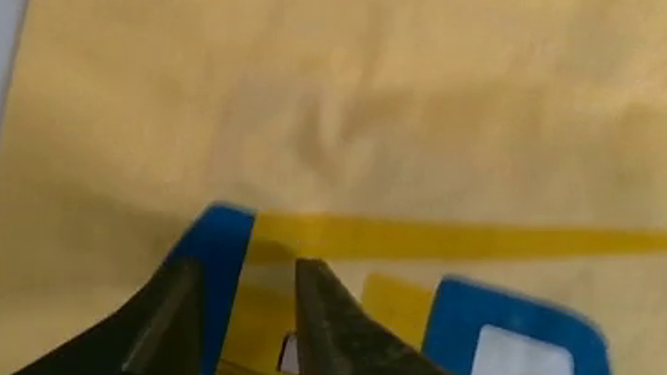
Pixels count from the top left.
Sighting down the gripper, is the cloth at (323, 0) within 0.62 in of that line? Reply YES or NO. NO.
